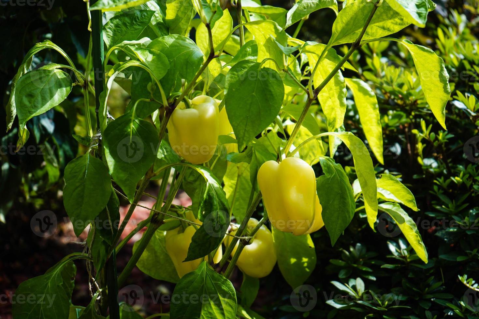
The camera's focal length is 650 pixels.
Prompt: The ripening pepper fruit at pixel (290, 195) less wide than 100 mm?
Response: Yes

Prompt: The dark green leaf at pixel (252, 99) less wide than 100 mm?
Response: Yes

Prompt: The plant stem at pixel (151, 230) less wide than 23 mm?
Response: Yes

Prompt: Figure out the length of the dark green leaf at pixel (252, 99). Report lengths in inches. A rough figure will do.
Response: 4 in

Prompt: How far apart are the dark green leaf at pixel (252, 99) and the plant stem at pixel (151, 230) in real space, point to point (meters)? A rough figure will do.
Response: 0.24 m

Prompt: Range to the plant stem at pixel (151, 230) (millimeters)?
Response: 848 mm

